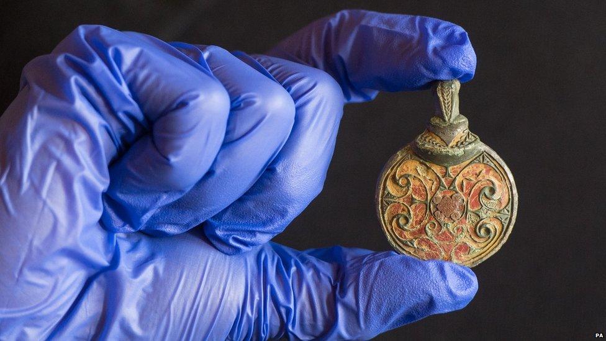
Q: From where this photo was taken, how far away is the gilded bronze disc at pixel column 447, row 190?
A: About 43.8cm from the camera.
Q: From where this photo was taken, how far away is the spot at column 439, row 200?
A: About 43.9cm from the camera.
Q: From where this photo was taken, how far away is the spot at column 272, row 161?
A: About 42.3cm from the camera.
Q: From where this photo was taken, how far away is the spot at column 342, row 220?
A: About 57.7cm from the camera.
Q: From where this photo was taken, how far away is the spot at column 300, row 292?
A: About 44.0cm from the camera.
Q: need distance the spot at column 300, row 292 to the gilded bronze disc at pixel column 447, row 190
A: Somewhere around 5.5cm.
